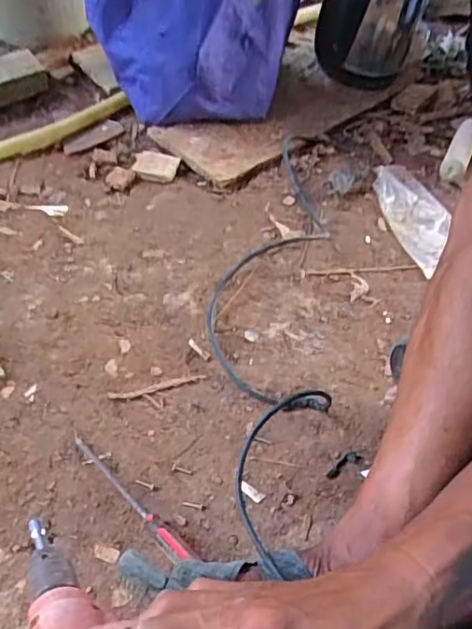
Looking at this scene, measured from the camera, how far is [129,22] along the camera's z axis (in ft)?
3.218

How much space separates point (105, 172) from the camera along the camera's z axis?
0.929 m

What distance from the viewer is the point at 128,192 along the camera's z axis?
2.916ft

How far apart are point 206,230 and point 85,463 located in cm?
38.5

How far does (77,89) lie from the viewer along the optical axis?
1.075 metres

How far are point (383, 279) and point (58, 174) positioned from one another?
50.0 centimetres

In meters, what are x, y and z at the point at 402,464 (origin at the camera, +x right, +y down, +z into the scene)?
(0.145, 0.132, 0.477)

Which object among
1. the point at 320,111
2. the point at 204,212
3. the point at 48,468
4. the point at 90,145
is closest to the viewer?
the point at 48,468

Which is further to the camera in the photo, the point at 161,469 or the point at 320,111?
the point at 320,111

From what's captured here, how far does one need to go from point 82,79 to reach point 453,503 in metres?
0.997

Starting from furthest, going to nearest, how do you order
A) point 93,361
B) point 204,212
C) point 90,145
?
1. point 90,145
2. point 204,212
3. point 93,361

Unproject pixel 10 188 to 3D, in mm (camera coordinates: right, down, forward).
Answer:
(-318, -162, 871)

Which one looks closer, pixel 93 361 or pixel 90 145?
pixel 93 361

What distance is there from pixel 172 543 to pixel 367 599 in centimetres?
30.3

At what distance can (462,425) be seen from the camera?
476 millimetres

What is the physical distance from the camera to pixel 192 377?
65.1cm

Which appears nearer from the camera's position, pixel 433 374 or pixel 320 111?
pixel 433 374

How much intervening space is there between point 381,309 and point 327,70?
553 millimetres

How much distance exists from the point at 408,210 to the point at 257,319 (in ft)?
1.089

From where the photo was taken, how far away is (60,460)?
576 mm

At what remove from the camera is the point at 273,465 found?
1.899 ft

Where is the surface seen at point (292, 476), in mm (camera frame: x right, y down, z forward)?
(59, 171, 569)

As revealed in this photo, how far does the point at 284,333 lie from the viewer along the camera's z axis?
0.698 meters
